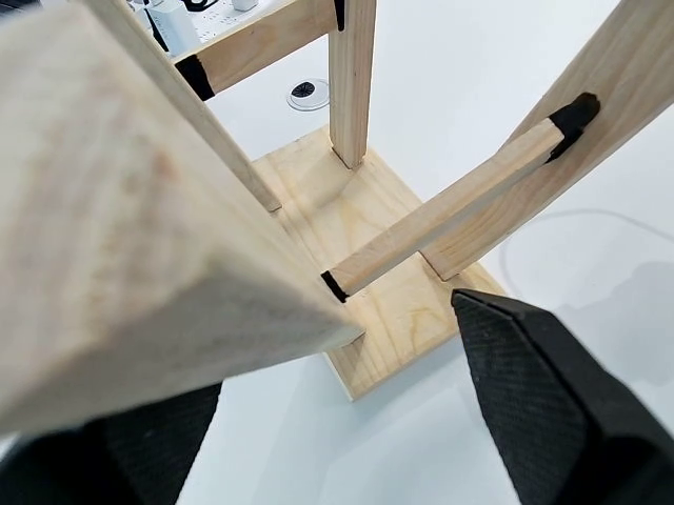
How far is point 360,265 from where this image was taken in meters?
0.124

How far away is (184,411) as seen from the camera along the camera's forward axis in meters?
0.070

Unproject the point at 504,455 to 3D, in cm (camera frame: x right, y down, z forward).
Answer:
(3.6, 4.0, 7.1)

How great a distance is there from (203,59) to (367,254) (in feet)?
0.546

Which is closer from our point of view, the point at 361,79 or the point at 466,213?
the point at 466,213

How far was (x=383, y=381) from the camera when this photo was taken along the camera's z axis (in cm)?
22.7

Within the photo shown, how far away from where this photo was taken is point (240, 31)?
19.0 cm

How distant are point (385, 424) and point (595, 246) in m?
0.218

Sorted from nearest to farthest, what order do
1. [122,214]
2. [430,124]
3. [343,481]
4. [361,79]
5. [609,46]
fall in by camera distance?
[122,214]
[609,46]
[343,481]
[361,79]
[430,124]

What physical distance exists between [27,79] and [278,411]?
0.733ft

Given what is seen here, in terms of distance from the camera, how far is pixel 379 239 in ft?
0.400

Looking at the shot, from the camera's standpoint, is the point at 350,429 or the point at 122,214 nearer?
the point at 122,214

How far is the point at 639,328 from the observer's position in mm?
226

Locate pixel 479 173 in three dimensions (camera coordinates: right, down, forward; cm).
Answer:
(5.1, -3.9, 12.1)

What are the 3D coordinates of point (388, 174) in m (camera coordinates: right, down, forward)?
(0.042, -0.098, 0.304)

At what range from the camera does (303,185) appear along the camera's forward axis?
0.312 meters

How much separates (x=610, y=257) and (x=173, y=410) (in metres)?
0.312

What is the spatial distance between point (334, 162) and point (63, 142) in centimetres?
29.9

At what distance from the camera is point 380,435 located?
21.3 centimetres

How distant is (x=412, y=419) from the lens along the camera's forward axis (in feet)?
0.707

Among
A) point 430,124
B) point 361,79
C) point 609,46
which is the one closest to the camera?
point 609,46

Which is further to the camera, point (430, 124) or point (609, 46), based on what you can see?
point (430, 124)

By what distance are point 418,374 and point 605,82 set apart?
18.6 cm
